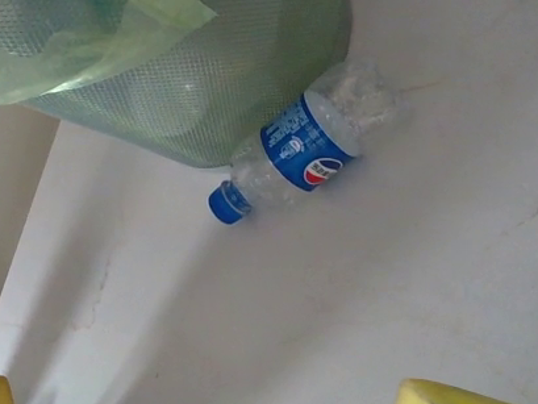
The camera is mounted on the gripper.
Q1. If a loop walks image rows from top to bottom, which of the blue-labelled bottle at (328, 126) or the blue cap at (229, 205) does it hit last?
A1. the blue cap

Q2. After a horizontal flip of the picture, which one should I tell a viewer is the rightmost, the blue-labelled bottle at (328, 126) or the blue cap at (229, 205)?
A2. the blue cap

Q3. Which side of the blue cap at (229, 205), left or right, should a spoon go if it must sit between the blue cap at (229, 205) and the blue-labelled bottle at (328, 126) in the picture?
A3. right

